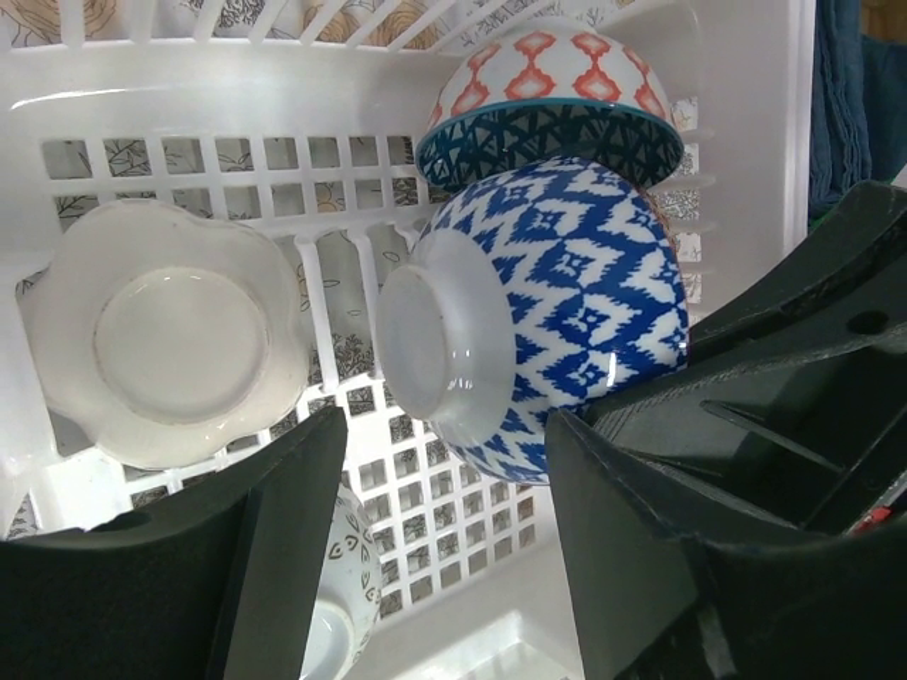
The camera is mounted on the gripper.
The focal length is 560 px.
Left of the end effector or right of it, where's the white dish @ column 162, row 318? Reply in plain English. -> Measured against the claw, the white dish @ column 162, row 318 lies left.
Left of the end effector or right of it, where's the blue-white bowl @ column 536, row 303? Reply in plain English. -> Measured against the claw, the blue-white bowl @ column 536, row 303 lies right.
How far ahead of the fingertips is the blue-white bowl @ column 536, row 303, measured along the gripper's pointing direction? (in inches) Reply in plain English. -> Counting only the direction the gripper points, the blue-white bowl @ column 536, row 303 is ahead of the jaw tips by 0.8 inches.
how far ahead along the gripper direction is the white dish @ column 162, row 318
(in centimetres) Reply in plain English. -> The axial distance from the jaws to the white dish @ column 162, row 318 is 3.7 centimetres.
